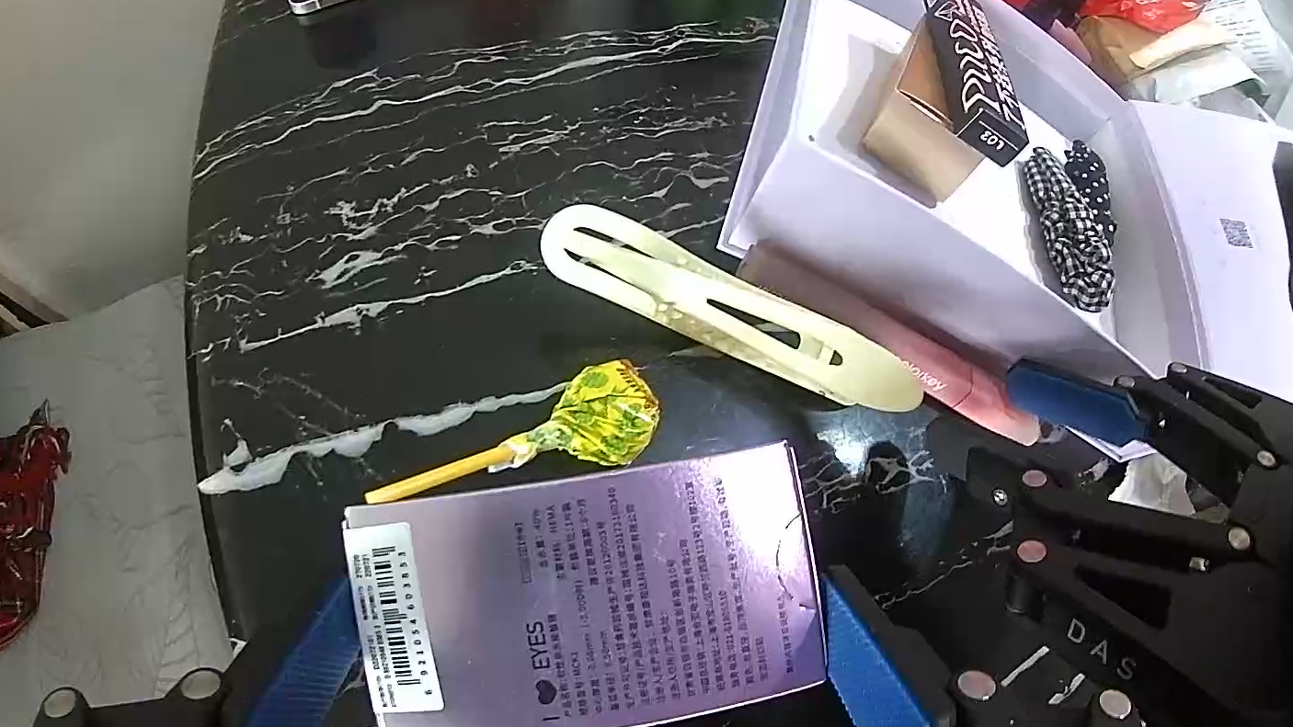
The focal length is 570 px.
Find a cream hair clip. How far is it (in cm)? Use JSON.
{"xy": [725, 308], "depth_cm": 16.3}
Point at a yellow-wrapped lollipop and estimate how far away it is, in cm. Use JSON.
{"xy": [595, 417], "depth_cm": 13.9}
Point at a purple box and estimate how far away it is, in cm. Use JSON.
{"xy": [586, 594], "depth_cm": 9.9}
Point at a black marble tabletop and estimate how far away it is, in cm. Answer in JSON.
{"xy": [421, 151], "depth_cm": 18.5}
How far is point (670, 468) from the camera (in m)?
0.106
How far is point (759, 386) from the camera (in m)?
0.169
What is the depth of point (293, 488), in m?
0.149
